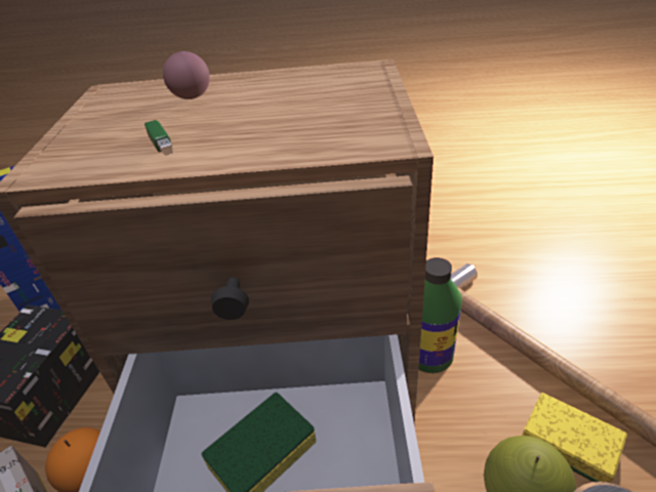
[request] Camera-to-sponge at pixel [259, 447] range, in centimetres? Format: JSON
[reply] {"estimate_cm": 48.7}
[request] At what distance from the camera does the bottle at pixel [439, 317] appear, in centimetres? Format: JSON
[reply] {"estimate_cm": 52.6}
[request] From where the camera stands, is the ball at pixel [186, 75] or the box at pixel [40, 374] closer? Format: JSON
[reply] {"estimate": "ball"}
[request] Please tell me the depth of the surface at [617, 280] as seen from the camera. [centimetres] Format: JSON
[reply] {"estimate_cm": 68.8}
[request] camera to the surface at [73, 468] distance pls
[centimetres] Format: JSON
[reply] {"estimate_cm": 47.3}
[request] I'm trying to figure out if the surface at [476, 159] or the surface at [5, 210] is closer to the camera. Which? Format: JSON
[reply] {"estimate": "surface at [5, 210]"}
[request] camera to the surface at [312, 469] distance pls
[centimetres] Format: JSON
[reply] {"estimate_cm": 49.5}
